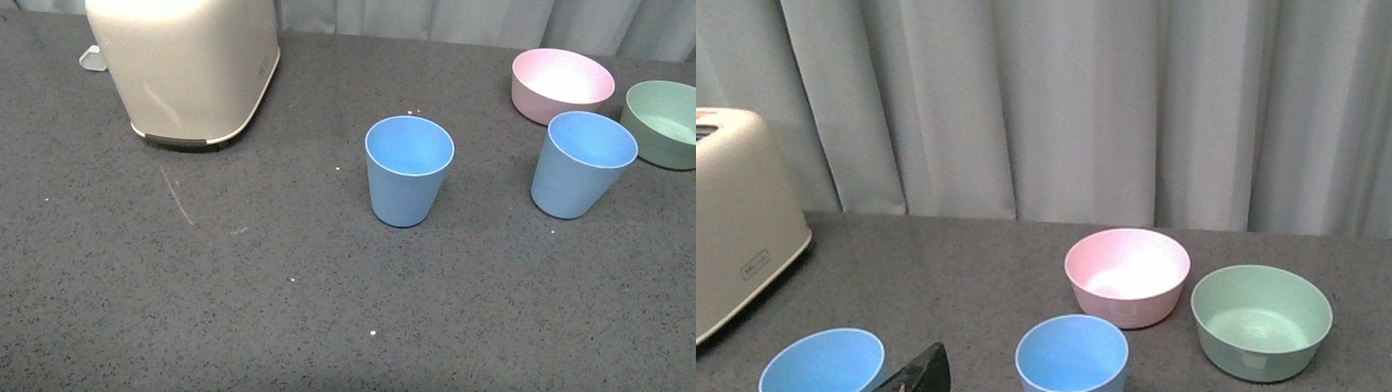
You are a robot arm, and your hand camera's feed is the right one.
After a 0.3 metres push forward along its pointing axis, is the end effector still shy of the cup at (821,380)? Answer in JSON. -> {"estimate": false}
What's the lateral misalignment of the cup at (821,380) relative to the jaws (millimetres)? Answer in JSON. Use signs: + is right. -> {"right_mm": -222}
